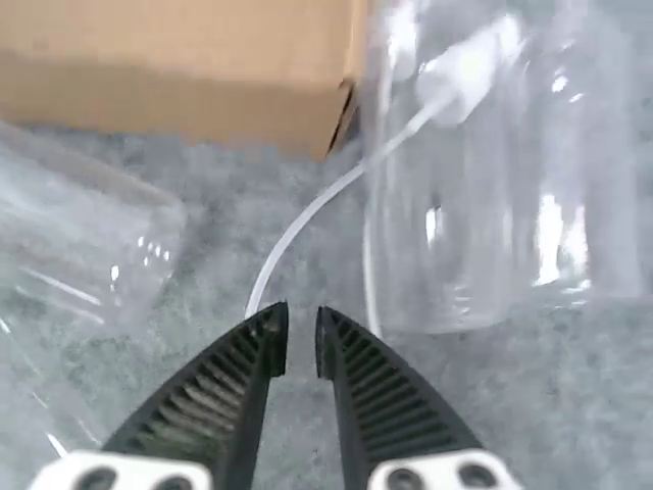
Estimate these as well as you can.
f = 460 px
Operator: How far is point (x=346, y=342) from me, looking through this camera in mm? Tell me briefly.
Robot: Roughly 114 mm from the viewpoint.
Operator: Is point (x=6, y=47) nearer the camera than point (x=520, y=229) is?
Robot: yep
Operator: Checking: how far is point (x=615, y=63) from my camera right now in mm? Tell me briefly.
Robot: It's roughly 187 mm from the lens.
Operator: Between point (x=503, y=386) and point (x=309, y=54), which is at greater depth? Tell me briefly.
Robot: I think point (x=503, y=386).
